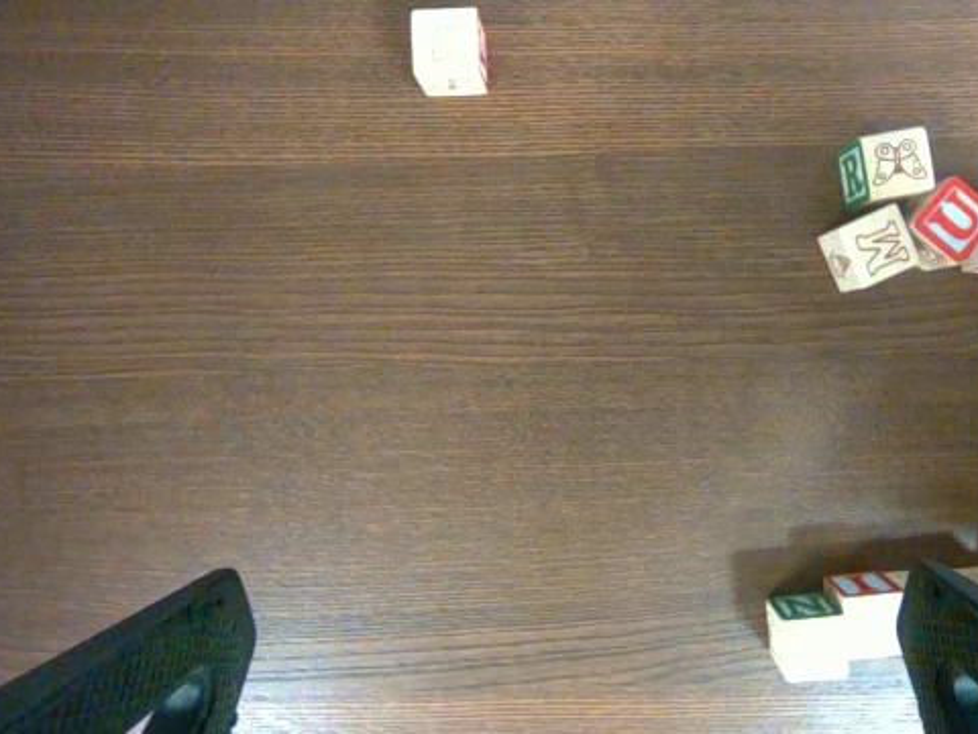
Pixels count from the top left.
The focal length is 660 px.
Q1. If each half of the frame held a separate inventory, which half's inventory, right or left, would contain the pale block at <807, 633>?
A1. right

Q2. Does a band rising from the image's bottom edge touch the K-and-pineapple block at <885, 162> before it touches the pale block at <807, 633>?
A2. no

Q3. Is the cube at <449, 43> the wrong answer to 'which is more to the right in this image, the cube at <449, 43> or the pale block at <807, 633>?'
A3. yes

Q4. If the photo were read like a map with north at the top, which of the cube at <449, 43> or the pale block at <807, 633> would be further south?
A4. the pale block

